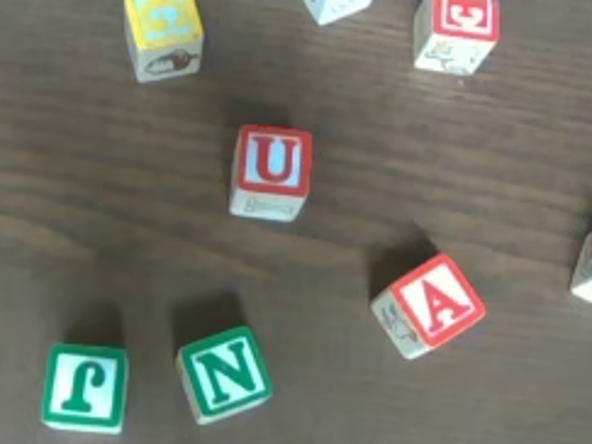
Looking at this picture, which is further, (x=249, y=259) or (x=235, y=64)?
(x=235, y=64)

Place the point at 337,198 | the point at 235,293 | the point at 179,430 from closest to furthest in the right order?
the point at 179,430 < the point at 235,293 < the point at 337,198

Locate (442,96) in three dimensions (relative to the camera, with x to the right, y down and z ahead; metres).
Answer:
(0.068, -0.060, 0.395)

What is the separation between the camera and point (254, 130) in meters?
0.34

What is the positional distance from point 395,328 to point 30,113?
189 millimetres

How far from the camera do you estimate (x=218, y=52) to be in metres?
0.38

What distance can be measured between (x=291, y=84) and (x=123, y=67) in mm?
80

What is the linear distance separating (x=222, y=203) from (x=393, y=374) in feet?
0.34

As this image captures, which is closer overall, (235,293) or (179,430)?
(179,430)

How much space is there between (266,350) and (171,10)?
154 mm

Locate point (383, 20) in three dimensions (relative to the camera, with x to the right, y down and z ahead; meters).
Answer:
(0.041, -0.099, 0.404)

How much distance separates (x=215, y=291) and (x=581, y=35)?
227mm

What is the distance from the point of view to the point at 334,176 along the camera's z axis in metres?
0.37

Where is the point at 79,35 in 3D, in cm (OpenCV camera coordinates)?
(-10.5, -9.0, 37.3)

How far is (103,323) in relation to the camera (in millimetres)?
330

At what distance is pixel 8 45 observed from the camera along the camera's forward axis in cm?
36.5

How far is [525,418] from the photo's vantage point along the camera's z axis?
0.35 meters

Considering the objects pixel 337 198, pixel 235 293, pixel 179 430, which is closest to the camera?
pixel 179 430

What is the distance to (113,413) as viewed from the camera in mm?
290

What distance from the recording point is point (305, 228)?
1.183 feet

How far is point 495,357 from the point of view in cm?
35.6

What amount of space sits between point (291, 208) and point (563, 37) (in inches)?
6.91

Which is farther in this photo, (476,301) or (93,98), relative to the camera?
(93,98)
